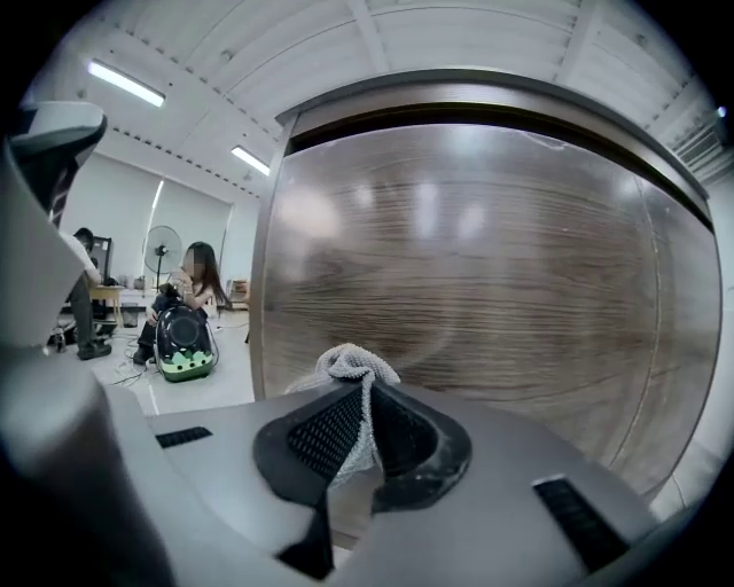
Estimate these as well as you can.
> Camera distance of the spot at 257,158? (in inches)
77.1in
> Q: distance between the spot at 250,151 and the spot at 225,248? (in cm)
220.9cm
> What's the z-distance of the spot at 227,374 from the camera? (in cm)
84.4cm
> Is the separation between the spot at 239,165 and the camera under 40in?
No
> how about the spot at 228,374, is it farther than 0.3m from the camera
Yes
